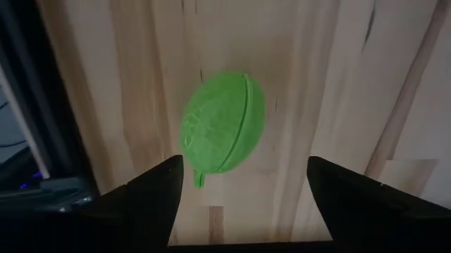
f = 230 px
The gripper is lined up with the light green fruit at pixel (222, 121) once it moves 0.013 meters to the left and 0.017 meters up.
The fingertips would draw level with the light green fruit at pixel (222, 121) after a forward move of 0.023 meters.
